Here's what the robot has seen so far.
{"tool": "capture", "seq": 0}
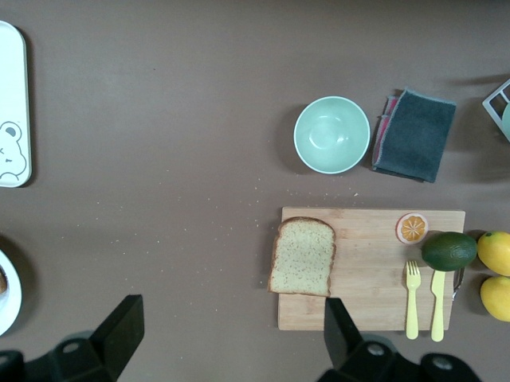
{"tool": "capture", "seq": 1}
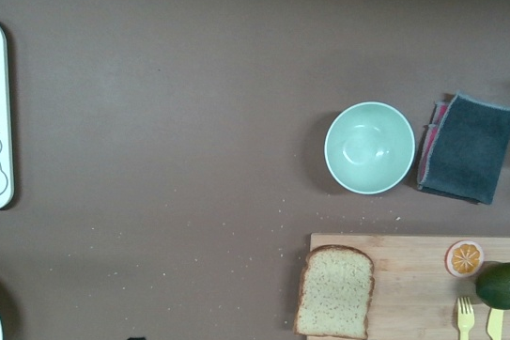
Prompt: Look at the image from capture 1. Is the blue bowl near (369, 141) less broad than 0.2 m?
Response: Yes.

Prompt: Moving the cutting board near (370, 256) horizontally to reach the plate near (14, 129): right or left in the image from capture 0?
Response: Left.

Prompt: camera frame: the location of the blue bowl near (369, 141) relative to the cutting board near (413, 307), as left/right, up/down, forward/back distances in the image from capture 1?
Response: 0.080 m left, then 0.245 m up, then 0.047 m back.

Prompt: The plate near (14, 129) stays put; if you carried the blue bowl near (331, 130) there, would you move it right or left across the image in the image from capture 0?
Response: Left.

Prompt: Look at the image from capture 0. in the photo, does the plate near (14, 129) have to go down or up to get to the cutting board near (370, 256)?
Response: Down.

